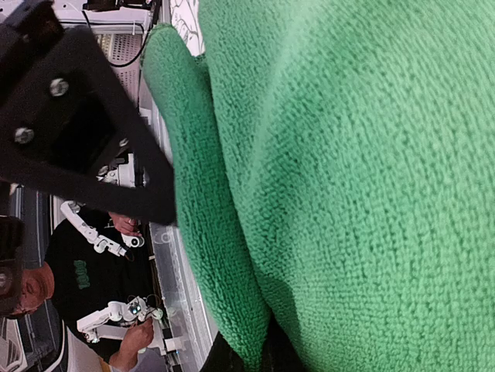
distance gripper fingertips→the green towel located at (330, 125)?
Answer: 7.7 centimeters.
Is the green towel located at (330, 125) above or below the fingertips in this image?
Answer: Above.
